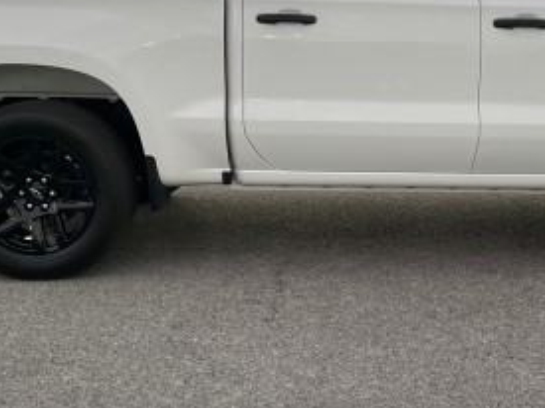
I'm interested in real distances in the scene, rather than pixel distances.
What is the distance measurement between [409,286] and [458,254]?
0.62 metres

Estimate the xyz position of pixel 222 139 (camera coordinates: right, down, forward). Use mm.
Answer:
(-230, -306, 4756)

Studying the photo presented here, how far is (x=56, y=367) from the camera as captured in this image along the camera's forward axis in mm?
3925

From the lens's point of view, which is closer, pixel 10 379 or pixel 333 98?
pixel 10 379

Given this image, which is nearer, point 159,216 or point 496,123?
point 496,123

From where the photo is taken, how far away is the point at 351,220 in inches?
238

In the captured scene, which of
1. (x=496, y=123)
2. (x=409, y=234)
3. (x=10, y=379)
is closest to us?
(x=10, y=379)

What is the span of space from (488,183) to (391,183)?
1.52 ft

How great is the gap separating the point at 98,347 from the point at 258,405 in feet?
3.01

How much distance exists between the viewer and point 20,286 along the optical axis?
5.01 m

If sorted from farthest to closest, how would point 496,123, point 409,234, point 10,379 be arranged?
point 409,234 → point 496,123 → point 10,379

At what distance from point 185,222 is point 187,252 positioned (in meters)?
0.73

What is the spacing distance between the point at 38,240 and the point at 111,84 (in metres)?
0.88

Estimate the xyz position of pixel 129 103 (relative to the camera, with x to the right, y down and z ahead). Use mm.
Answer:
(-660, -472, 4757)

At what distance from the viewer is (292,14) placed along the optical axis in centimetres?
456

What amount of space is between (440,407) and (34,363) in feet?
5.20

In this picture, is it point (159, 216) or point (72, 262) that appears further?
point (159, 216)

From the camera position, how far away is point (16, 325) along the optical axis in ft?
14.5

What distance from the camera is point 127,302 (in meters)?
4.70

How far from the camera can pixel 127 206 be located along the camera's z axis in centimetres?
492

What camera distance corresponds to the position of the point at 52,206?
5011 millimetres

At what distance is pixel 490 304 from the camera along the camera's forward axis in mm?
4408

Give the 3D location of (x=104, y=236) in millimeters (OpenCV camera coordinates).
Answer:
(-800, 152, 4960)
